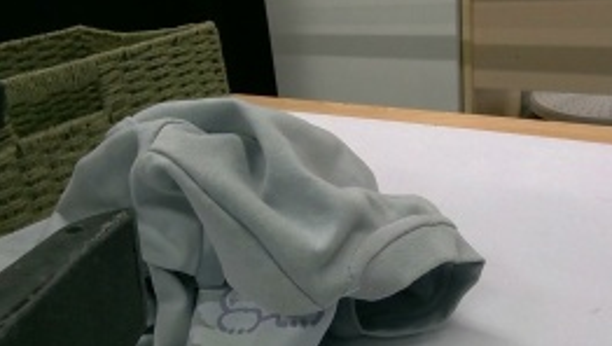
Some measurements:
Please report the distance between the lens and the point at <230, 192>.
[a] 12.9 centimetres
[b] 20.9 centimetres
b
Taking 40 centimetres as the threshold, is the point at <202, 274> beyond it from the camera?
[a] No
[b] Yes
a
Say which is more distant from the camera: the point at <461, 157> or the point at <435, 8>.
[a] the point at <461, 157>
[b] the point at <435, 8>
b
